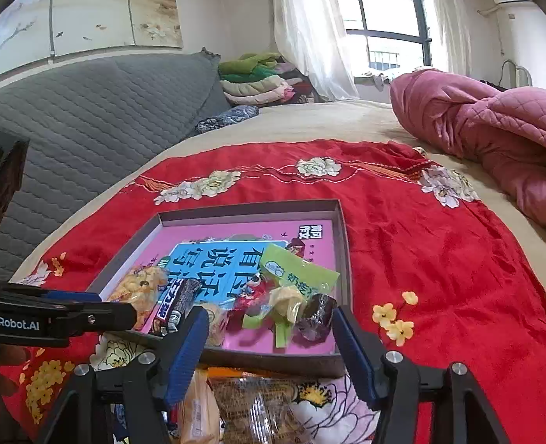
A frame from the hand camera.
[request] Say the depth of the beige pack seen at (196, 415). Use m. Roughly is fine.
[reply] Roughly 0.10 m from the viewpoint.
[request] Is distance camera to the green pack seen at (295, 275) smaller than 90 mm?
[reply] No
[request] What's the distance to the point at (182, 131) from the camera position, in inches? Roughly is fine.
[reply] I'd say 46 in.
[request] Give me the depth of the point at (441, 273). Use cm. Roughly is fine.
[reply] About 21 cm.
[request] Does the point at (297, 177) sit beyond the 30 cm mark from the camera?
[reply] Yes
